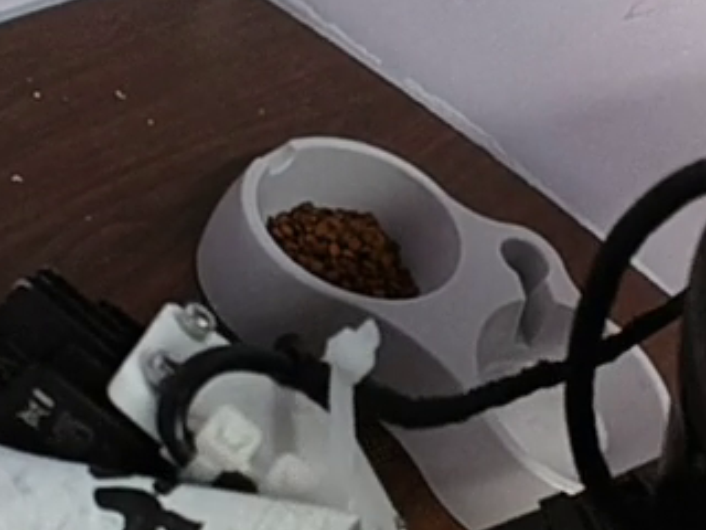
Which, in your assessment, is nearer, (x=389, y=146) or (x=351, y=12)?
(x=389, y=146)

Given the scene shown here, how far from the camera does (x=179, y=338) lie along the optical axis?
121mm

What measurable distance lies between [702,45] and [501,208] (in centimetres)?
21.1

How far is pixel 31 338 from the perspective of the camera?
0.346 feet

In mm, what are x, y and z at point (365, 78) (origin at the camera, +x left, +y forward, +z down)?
(-9, 622, -159)

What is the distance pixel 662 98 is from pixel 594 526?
1.695 ft

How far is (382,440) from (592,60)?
0.38 meters

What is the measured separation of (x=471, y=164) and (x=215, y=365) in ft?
1.63

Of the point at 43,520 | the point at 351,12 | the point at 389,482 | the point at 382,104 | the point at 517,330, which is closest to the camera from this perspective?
the point at 43,520

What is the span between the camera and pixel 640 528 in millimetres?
125

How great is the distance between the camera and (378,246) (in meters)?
0.45

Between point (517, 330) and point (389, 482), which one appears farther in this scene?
point (517, 330)

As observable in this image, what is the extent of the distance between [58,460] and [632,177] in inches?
23.25

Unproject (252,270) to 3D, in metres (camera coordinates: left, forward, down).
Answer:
(0.051, 0.379, 0.002)

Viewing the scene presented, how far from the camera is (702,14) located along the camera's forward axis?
1.695 feet

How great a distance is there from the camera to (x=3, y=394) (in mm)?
100

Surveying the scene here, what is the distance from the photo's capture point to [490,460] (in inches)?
13.31

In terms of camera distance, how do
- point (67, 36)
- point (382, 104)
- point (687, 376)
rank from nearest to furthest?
point (687, 376), point (67, 36), point (382, 104)

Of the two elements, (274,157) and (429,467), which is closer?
(429,467)

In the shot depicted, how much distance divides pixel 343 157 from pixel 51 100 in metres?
0.21

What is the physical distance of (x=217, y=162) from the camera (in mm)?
485

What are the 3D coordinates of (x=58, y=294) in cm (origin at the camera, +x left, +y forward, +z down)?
(4.7, 11.2, 0.4)

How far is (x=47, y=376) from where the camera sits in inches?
3.97
